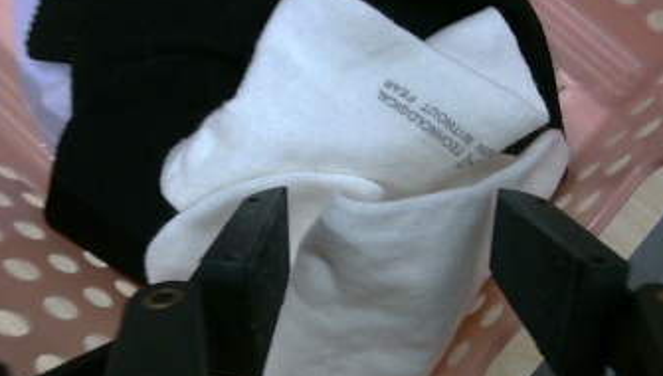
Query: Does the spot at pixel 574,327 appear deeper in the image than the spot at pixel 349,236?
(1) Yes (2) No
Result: (2)
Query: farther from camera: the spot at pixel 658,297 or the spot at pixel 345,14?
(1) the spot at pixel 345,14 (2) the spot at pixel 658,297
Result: (1)
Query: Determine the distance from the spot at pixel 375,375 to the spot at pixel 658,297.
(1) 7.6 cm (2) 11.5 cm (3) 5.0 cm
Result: (1)
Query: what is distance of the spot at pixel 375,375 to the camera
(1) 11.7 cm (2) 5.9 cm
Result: (1)
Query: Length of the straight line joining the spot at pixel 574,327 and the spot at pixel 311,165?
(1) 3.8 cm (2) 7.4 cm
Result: (2)
